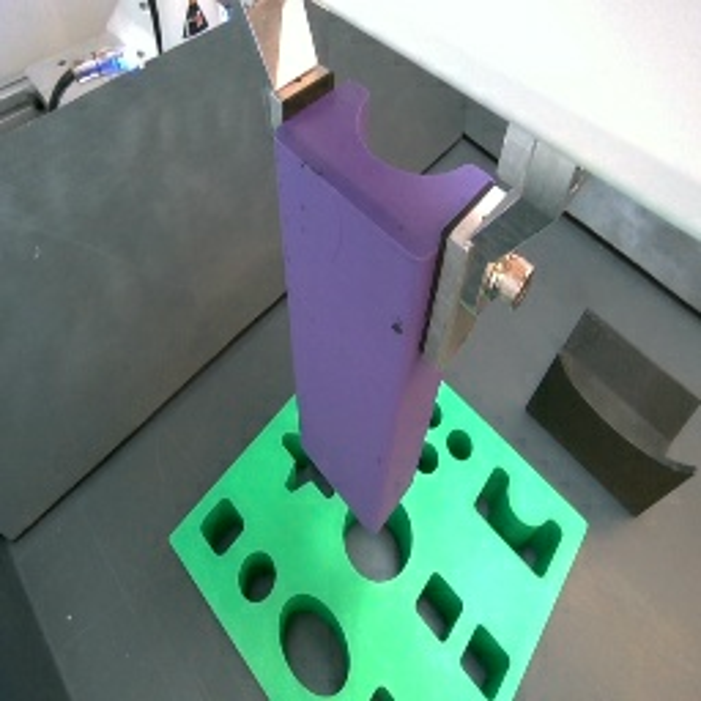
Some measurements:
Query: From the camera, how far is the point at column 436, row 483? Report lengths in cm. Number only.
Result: 33.8
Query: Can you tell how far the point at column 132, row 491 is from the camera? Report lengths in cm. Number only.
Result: 37.4
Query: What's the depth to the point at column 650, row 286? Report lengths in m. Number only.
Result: 0.512
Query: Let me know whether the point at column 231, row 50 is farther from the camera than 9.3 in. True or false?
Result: true
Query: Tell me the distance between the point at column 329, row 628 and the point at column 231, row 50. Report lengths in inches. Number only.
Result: 15.7
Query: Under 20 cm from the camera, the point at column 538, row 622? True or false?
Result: false
